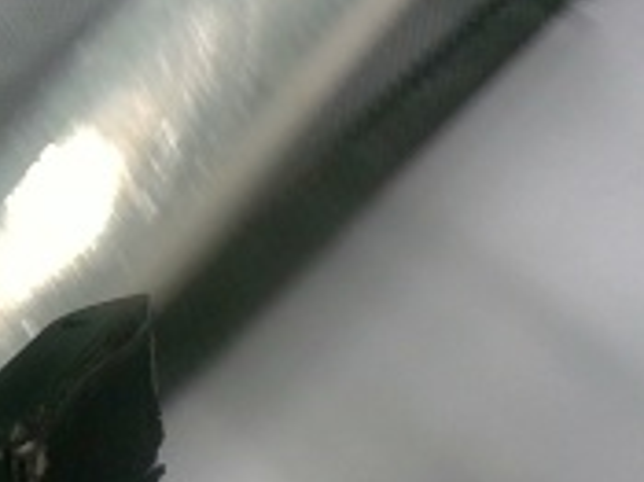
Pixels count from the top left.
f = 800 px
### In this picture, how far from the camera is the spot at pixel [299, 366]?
10 inches

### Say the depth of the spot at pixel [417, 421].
10 inches

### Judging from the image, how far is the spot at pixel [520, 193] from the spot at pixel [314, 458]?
5 inches

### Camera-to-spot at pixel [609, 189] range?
11 inches

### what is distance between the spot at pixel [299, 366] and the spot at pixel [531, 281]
3 inches

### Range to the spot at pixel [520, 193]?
11 inches

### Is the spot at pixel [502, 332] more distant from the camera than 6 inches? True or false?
true

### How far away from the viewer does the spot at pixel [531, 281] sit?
10 inches

